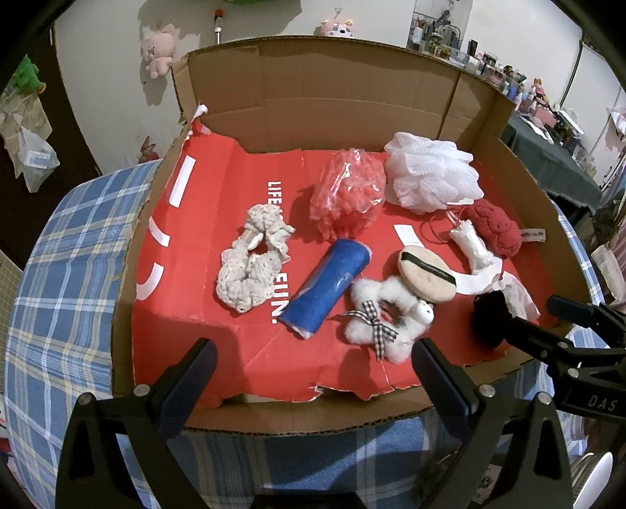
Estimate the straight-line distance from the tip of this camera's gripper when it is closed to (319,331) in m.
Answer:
0.028

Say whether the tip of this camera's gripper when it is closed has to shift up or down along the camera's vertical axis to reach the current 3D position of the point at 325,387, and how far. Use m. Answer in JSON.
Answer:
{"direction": "down", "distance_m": 0.035}

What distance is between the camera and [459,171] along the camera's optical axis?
0.554ft

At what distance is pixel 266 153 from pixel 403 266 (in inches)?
7.92

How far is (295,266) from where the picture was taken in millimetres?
181

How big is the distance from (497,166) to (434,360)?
28.3 cm

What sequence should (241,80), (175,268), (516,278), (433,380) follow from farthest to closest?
1. (516,278)
2. (241,80)
3. (175,268)
4. (433,380)

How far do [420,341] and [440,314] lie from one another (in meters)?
0.083

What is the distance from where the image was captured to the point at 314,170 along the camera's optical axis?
9.39 inches

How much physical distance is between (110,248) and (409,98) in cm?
35.7

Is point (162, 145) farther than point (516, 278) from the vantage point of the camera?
Yes

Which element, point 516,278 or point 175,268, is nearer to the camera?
point 175,268

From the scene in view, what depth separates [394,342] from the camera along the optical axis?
0.140 metres

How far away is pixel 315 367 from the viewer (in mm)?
145

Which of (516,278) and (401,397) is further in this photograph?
(516,278)

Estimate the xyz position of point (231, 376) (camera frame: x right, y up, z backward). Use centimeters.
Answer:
(-5.1, -6.6, -13.5)

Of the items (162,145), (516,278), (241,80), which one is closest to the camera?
(241,80)

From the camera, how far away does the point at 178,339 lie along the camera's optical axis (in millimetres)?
125

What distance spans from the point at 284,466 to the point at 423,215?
0.795 ft

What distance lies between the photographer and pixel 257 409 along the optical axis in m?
0.118

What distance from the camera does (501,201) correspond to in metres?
0.219

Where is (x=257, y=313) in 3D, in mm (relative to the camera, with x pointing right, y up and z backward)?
(-39, -28, -161)

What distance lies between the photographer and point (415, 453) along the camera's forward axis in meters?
0.117

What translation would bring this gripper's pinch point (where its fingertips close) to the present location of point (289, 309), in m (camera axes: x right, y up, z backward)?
(-0.015, 0.010, -0.024)

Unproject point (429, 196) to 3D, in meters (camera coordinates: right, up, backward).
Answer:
(0.099, 0.064, -0.182)

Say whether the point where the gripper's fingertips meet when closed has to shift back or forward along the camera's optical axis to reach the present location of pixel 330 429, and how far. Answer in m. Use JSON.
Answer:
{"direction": "back", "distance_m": 0.036}

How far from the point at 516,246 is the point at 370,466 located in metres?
0.243
